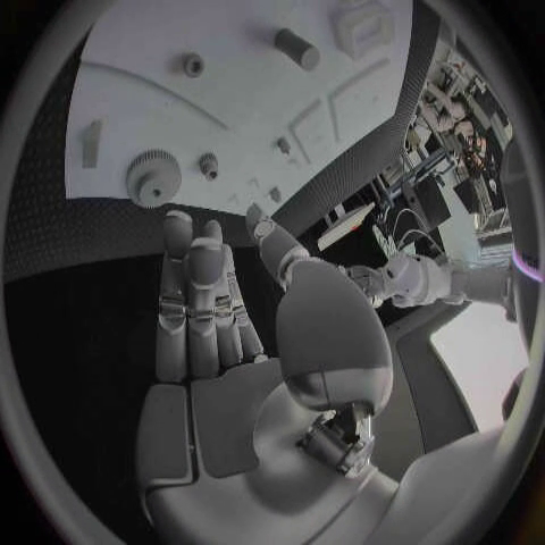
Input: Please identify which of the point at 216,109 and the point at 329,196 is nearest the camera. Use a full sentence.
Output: Of the point at 216,109 and the point at 329,196, the one in front from the camera's view is the point at 216,109.
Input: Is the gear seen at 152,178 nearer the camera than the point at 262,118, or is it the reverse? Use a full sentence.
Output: Comparing the gear seen at 152,178 and the point at 262,118, the smaller distance from the camera belongs to the gear seen at 152,178.
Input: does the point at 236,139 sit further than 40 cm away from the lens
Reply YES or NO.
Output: NO
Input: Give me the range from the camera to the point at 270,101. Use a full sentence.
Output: The point at 270,101 is at a depth of 12.3 cm.
